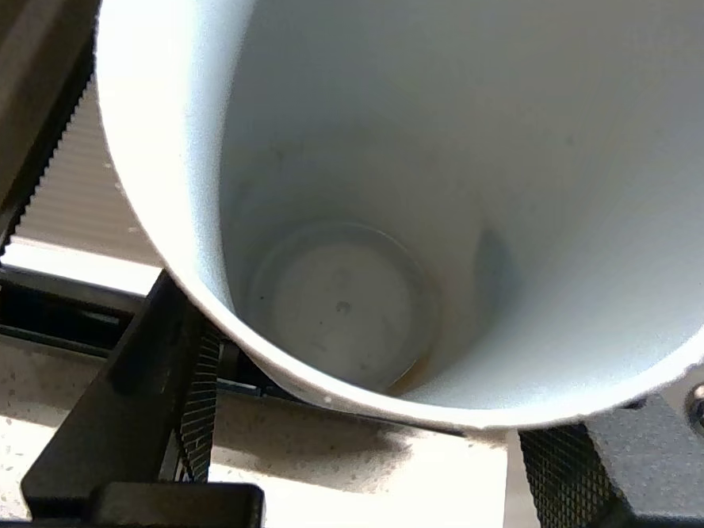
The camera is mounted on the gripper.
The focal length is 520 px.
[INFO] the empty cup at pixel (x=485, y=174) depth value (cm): 11.3
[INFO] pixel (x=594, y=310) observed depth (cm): 7.6
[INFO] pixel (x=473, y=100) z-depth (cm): 10.3
